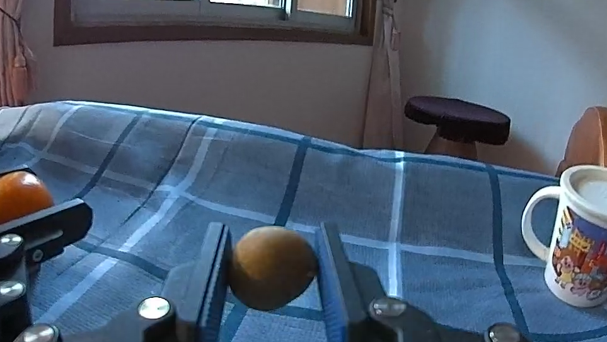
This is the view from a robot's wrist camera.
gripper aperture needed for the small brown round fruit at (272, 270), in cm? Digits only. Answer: 2.6
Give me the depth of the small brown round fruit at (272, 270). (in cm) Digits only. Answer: 10.1
